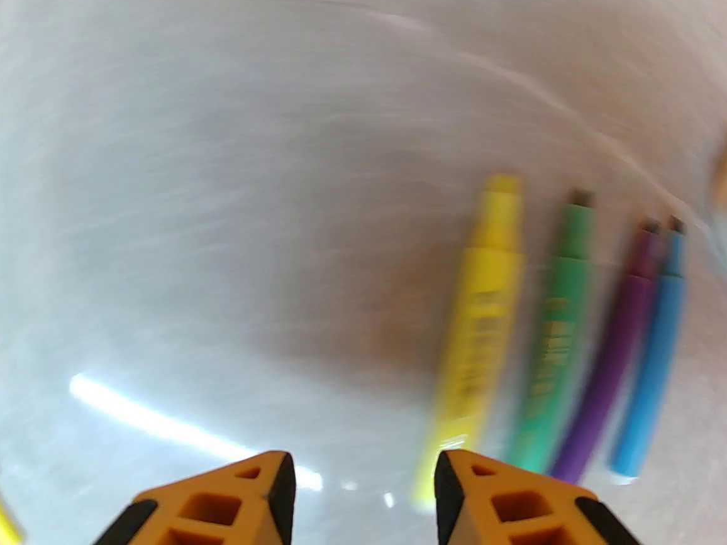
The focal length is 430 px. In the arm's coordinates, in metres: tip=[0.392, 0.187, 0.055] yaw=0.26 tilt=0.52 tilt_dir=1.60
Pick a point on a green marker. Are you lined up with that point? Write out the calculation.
Green marker: at (536, 439)
Where the gripper would land: (342, 393)
Gap right in the picture ≈ 0.069 m
Gap up in the picture ≈ -0.020 m
Picture right, in the arm's axes = (cos(yaw), sin(yaw)) = (cos(0.26), sin(0.26)) = (0.966, 0.257)
Picture up, in the arm's axes = (-sin(yaw), cos(yaw)) = (-0.257, 0.966)
Move = gap right × picture right + gap up × picture up = 0.069 × (0.966, 0.257) + (-0.020) × (-0.257, 0.966) = (0.072, -0.002) m
Goal = tip + move = (0.392, 0.187) + (0.072, -0.002) = (0.464, 0.185) m
Distance to move = √(0.072² + (-0.002)²) = 0.072 m
Lined up (within 0.02 m)? 0.072 ≥ 0.02, so no
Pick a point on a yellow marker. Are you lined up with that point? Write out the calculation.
Yellow marker: at (480, 329)
Where the gripper would land: (342, 393)
Gap right in the picture ≈ 0.044 m
Gap up in the picture ≈ 0.023 m
Picture right, in the arm's axes = (cos(yaw), sin(yaw)) = (cos(0.26), sin(0.26)) = (0.966, 0.257)
Picture up, in the arm's axes = (-sin(yaw), cos(yaw)) = (-0.257, 0.966)
Move = gap right × picture right + gap up × picture up = 0.044 × (0.966, 0.257) + 0.023 × (-0.257, 0.966) = (0.037, 0.034) m
Goal = tip + move = (0.392, 0.187) + (0.037, 0.034) = (0.429, 0.221) m
Distance to move = √(0.037² + 0.034²) = 0.050 m
Lined up (within 0.02 m)? 0.050 ≥ 0.02, so no
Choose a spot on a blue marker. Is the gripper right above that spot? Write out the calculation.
Blue marker: at (636, 434)
Where the gripper would land: (342, 393)
Gap right in the picture ≈ 0.124 m
Gap up in the picture ≈ -0.032 m
Picture right, in the arm's axes = (cos(yaw), sin(yaw)) = (cos(0.26), sin(0.26)) = (0.966, 0.257)
Picture up, in the arm's axes = (-sin(yaw), cos(yaw)) = (-0.257, 0.966)
Move = gap right × picture right + gap up × picture up = 0.124 × (0.966, 0.257) + (-0.032) × (-0.257, 0.966) = (0.128, 0.001) m
Goal = tip + move = (0.392, 0.187) + (0.128, 0.001) = (0.520, 0.188) m
Distance to move = √(0.128² + 0.001²) = 0.128 m
Lined up (within 0.02 m)? 0.128 ≥ 0.02, so no
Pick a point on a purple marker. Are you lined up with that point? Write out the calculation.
Purple marker: at (636, 288)
Where the gripper would land: (342, 393)
Gap right in the picture ≈ 0.114 m
Gap up in the picture ≈ 0.033 m
Picture right, in the arm's axes = (cos(yaw), sin(yaw)) = (cos(0.26), sin(0.26)) = (0.966, 0.257)
Picture up, in the arm's axes = (-sin(yaw), cos(yaw)) = (-0.257, 0.966)
Move = gap right × picture right + gap up × picture up = 0.114 × (0.966, 0.257) + 0.033 × (-0.257, 0.966) = (0.102, 0.061) m
Goal = tip + move = (0.392, 0.187) + (0.102, 0.061) = (0.494, 0.248) m
Distance to move = √(0.102² + 0.061²) = 0.119 m
Lined up (within 0.02 m)? 0.119 ≥ 0.02, so no
